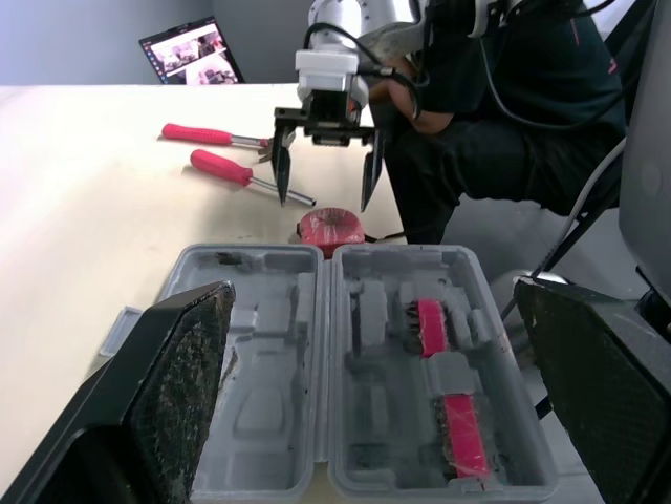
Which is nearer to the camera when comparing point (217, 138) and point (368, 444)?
point (368, 444)

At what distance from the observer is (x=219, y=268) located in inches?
13.30

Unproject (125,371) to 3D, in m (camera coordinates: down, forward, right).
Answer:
(0.017, 0.061, -0.032)

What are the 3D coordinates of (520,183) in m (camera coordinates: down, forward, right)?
(-0.147, 0.863, 0.383)

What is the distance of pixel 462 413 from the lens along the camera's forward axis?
0.748ft

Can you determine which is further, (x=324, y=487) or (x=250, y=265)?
(x=250, y=265)

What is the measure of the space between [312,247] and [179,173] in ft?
0.718

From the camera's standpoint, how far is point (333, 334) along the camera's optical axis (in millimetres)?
278

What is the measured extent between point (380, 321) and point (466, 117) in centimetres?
69.6

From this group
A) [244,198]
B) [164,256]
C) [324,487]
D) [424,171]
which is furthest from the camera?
[424,171]

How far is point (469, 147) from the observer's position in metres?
0.842

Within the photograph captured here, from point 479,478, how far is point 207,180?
38.3 centimetres

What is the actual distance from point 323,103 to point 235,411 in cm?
23.4

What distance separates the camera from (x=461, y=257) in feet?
1.095

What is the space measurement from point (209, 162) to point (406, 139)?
1.705 feet

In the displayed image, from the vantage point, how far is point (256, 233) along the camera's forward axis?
0.380 metres

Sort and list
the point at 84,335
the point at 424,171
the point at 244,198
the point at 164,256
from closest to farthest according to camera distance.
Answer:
the point at 84,335 < the point at 164,256 < the point at 244,198 < the point at 424,171

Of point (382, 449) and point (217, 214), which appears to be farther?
point (217, 214)

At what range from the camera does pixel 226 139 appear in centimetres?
51.8

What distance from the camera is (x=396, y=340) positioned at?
0.278 m

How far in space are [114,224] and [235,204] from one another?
4.54 inches

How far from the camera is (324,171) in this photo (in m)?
0.466

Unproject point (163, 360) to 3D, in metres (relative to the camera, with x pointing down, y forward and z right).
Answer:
(0.017, 0.063, -0.027)
